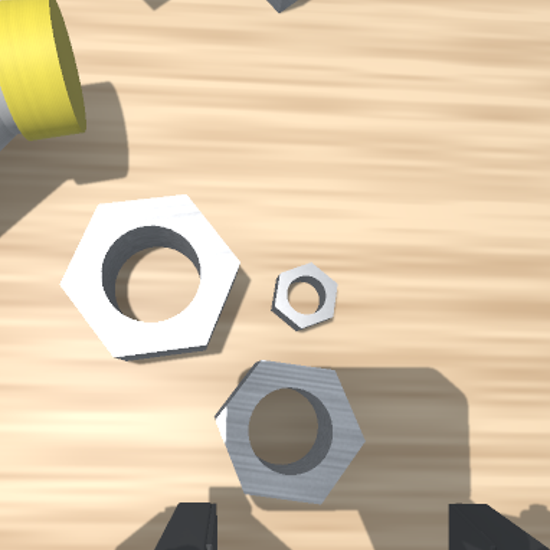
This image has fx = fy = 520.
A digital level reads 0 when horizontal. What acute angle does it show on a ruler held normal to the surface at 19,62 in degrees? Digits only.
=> 64
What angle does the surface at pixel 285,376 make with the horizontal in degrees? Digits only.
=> 0
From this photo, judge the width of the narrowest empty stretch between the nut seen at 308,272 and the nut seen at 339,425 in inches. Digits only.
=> 0.4
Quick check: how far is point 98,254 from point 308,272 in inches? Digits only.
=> 2.2
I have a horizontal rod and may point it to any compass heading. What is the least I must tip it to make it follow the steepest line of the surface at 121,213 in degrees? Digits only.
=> 0
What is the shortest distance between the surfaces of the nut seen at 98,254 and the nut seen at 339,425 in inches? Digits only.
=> 0.5
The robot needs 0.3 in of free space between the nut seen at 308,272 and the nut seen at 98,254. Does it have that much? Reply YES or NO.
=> YES
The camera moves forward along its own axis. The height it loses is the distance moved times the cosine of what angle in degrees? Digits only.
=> 14
